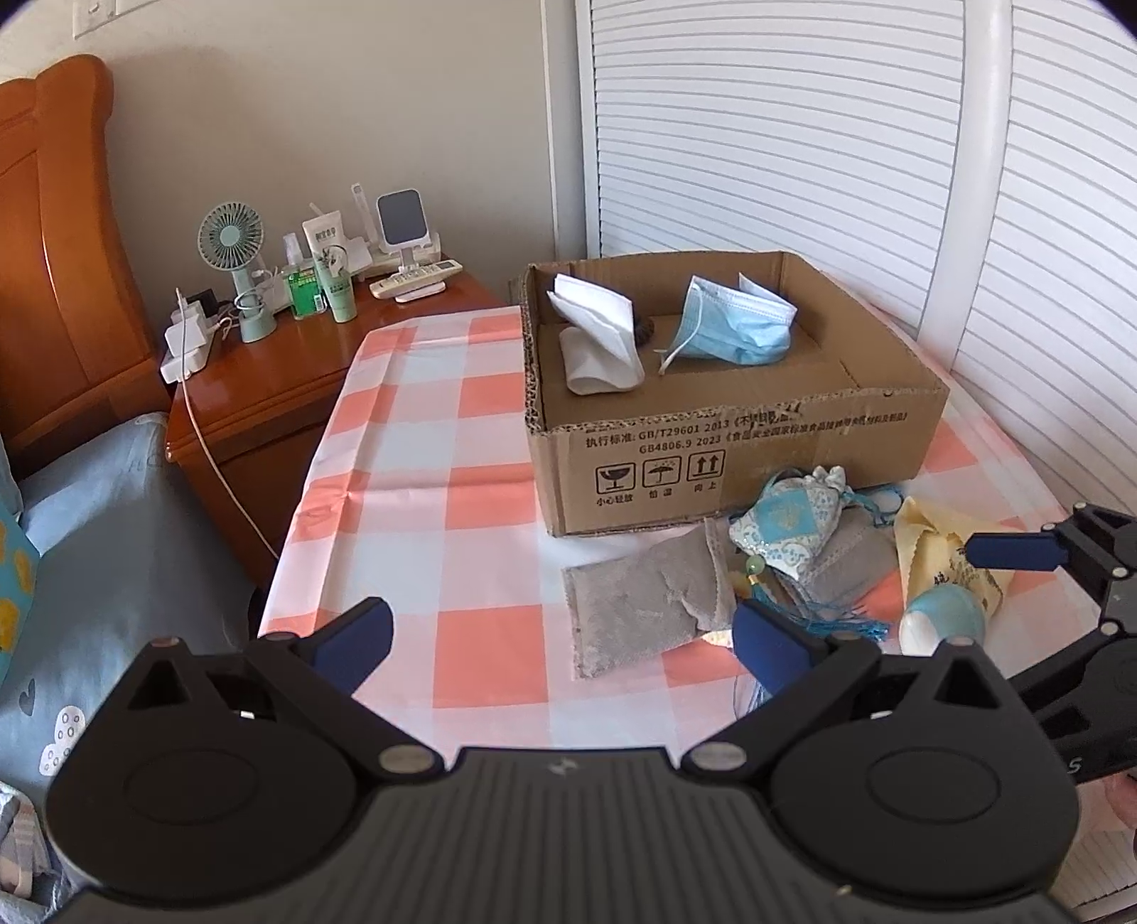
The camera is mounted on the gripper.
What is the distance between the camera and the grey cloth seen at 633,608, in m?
Roughly 0.245 metres
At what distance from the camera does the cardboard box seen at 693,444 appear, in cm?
Roughly 26.3 centimetres
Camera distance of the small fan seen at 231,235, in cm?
Roughly 59.1 centimetres
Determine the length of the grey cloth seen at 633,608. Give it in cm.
Roughly 8.1 centimetres
